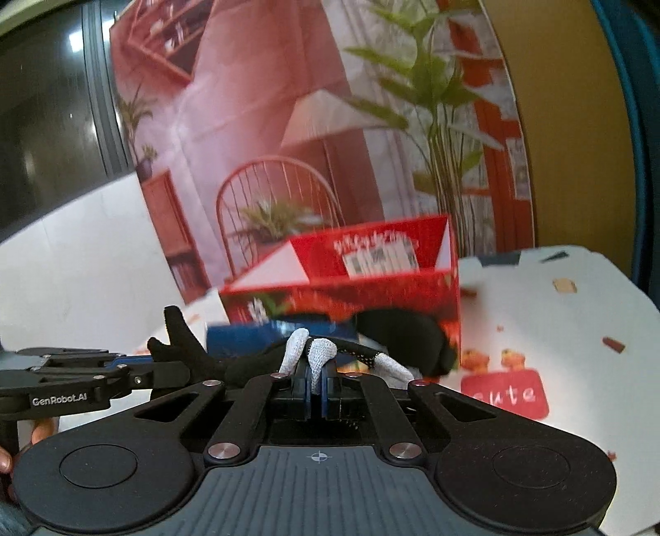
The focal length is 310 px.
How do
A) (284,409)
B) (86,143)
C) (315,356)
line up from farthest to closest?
(86,143)
(315,356)
(284,409)

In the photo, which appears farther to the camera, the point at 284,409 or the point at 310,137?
the point at 310,137

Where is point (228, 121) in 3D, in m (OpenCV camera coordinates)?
(-0.269, -0.501, 0.803)

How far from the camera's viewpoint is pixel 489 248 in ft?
2.342

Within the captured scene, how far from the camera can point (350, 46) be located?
0.596m

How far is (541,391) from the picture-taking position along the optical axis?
0.826ft

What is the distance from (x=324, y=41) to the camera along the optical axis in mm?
608

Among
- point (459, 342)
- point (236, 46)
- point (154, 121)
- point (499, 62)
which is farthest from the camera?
point (154, 121)

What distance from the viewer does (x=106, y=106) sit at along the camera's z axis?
1107mm

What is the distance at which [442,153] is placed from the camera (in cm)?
65.9

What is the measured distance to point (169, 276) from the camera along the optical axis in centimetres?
119.9

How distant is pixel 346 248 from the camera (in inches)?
22.40

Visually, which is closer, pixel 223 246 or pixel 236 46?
pixel 236 46

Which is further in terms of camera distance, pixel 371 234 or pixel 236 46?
pixel 236 46

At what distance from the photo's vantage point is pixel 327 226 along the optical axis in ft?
2.828

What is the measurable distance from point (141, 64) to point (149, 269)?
2.959 feet

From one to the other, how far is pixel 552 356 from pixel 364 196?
2.015 feet

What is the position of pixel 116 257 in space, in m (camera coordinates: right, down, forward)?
(-0.901, -0.137, 1.162)

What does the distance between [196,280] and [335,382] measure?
1153 millimetres

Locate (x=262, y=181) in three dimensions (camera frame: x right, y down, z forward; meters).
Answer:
(-0.163, -0.315, 0.863)

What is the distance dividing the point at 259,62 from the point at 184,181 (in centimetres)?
48.2

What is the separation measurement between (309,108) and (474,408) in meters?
0.822

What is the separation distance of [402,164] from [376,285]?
518 mm
